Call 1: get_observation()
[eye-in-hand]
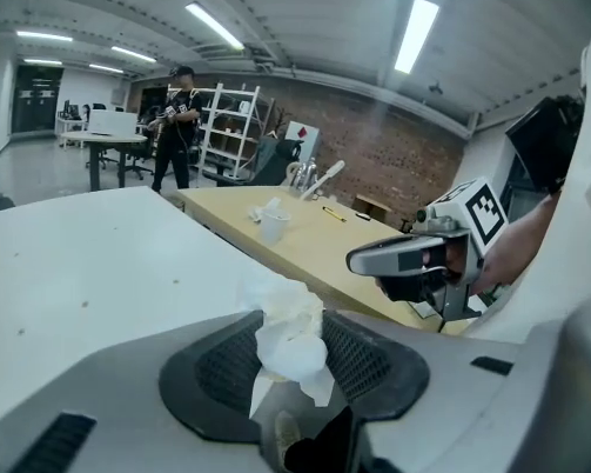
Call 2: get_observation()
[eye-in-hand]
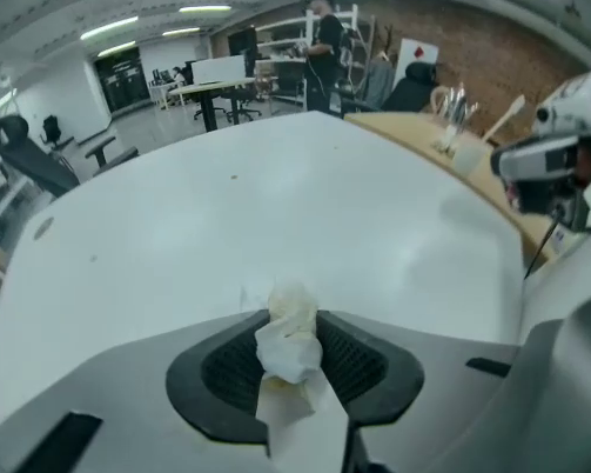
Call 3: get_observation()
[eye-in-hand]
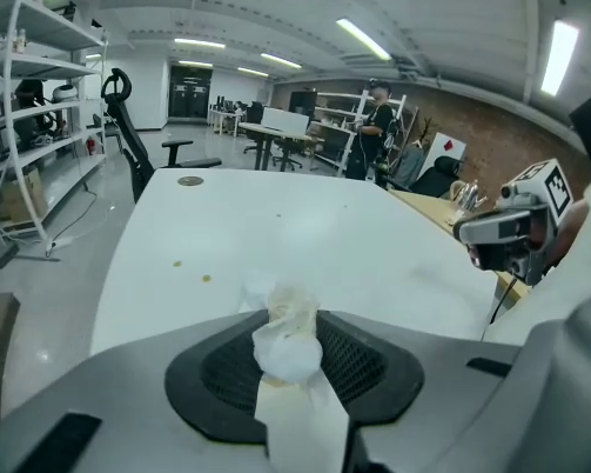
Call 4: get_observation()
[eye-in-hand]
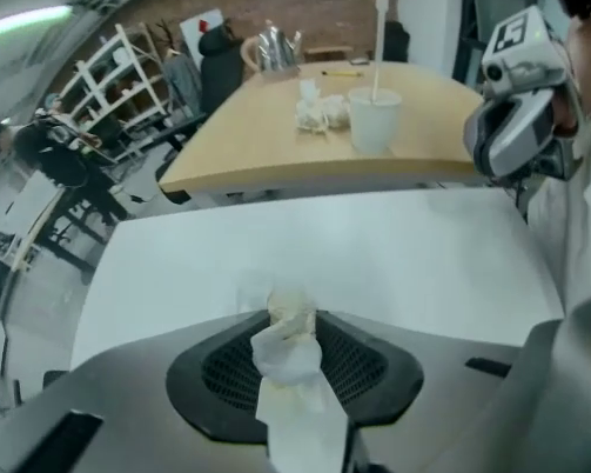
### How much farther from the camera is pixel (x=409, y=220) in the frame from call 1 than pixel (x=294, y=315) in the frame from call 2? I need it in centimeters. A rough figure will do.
291 cm.

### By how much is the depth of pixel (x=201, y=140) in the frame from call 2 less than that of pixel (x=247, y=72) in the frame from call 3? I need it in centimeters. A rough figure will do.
425 cm.

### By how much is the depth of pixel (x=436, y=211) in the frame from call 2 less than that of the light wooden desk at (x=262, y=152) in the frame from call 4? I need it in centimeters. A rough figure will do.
6 cm.

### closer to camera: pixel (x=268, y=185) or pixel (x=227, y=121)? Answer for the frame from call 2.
Pixel (x=268, y=185).

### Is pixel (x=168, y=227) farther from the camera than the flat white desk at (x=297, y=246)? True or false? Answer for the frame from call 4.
True.

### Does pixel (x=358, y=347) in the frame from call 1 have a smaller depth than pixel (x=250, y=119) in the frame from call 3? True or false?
True.

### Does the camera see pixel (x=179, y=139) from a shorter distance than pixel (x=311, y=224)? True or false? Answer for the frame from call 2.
False.

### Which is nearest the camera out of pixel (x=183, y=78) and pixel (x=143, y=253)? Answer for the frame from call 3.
Pixel (x=143, y=253).

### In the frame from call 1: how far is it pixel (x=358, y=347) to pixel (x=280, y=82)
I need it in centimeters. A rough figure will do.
433 cm.

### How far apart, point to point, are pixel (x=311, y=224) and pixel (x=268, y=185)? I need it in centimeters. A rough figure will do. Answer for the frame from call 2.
8 cm.

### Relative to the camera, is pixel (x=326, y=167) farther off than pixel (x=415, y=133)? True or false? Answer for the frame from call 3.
True.

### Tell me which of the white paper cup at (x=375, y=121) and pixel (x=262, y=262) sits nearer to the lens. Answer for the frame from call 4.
Pixel (x=262, y=262).

